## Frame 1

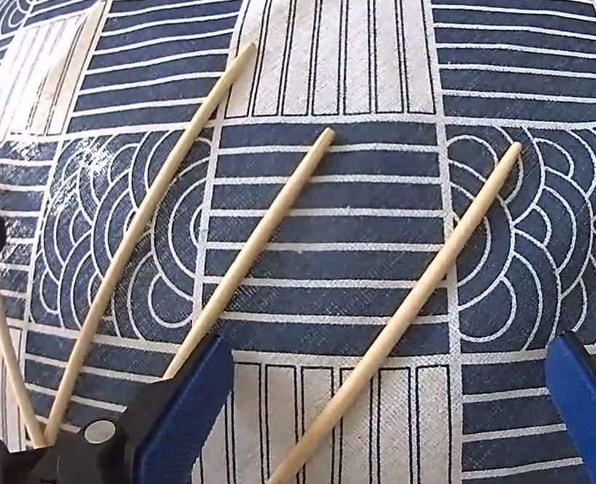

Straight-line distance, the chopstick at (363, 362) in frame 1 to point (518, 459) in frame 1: 5.1 cm.
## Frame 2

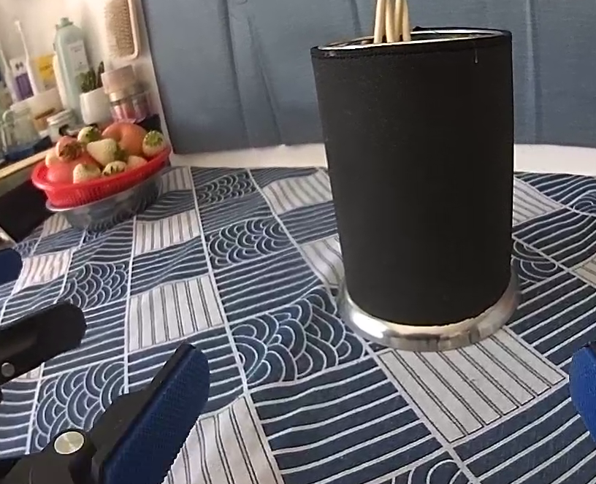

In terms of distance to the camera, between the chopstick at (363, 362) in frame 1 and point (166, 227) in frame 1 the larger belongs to point (166, 227) in frame 1.
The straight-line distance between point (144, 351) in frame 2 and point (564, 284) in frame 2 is 27.7 cm.
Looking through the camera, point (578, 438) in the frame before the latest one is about 7.8 cm away.
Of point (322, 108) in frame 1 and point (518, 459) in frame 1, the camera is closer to point (518, 459) in frame 1.
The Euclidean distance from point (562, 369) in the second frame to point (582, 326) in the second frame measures 3.9 cm.
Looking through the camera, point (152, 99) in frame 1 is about 15.8 cm away.
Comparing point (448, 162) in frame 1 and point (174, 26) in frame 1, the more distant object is point (174, 26) in frame 1.
